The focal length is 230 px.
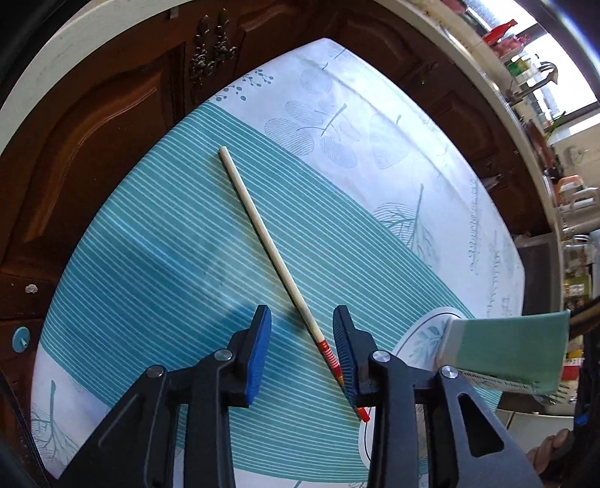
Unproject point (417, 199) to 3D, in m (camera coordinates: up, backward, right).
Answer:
(0.059, -0.221, 0.130)

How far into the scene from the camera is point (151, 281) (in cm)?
11.8

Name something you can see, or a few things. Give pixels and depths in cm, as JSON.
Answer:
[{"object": "pale wooden chopstick", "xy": [263, 235], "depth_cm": 14.6}, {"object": "teal striped tablecloth", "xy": [150, 263], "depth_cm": 11.9}]

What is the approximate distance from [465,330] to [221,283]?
229 millimetres

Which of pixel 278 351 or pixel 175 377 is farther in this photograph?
pixel 278 351

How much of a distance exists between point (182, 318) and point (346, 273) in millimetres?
120

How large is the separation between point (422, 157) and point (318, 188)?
0.172m

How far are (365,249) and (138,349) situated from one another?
7.15 inches

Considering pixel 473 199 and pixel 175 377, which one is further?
pixel 473 199

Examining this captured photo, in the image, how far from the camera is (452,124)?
515 mm

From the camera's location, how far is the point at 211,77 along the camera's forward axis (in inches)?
10.58

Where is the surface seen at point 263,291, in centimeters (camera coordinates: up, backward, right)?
(-2.3, -14.6, -2.2)

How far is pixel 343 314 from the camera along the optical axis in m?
0.111

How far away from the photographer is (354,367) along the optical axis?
3.03 inches

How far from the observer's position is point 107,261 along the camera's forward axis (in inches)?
4.22

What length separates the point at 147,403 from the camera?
0.051m

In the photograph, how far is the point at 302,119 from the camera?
184 millimetres
